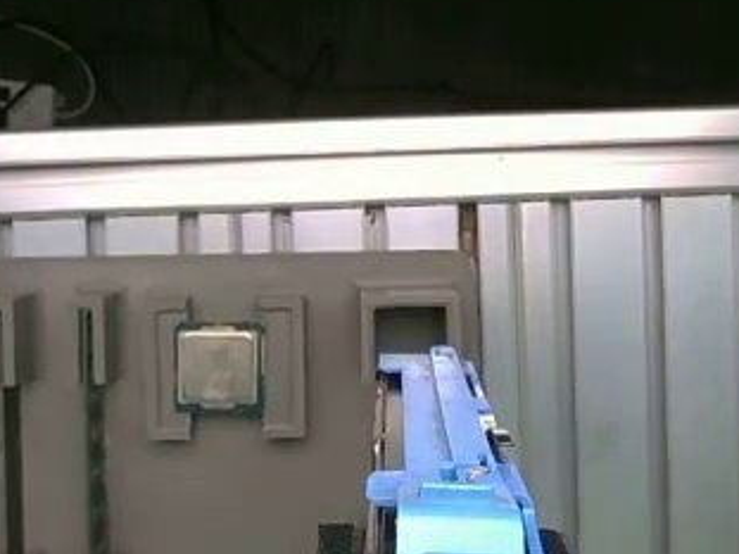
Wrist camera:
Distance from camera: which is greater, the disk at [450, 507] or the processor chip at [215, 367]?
the processor chip
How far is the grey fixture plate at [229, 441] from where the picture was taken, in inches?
15.8 inches
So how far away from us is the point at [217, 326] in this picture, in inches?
15.3 inches
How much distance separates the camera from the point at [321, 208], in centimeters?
40.5 centimeters
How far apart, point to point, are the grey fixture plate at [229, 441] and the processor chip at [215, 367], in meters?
0.034 meters
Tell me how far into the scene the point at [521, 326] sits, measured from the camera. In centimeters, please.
41.0 centimeters
